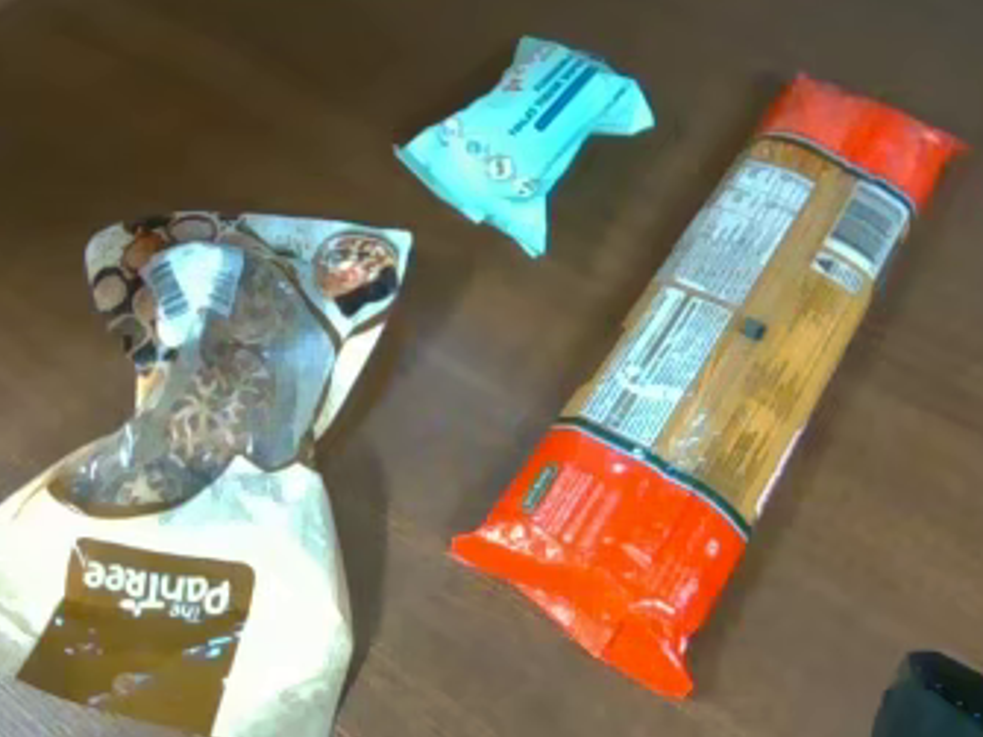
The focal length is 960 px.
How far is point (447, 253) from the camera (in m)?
0.452
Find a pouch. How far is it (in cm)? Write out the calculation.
Location: (198, 506)
Opposite edges: (107, 710), (225, 216)
Size in pixels = sqrt((225 - 107)^2 + (710 - 216)^2) = 508 px
Real size: about 19.9 cm
Distance = focal length * real size / size in pixels = 960 * 19.9 / 508 = 37.6 cm
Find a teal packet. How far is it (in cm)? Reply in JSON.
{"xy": [526, 133], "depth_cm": 43.0}
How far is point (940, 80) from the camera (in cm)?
49.9
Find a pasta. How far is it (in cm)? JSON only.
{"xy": [726, 374], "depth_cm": 38.0}
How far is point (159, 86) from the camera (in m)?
0.512
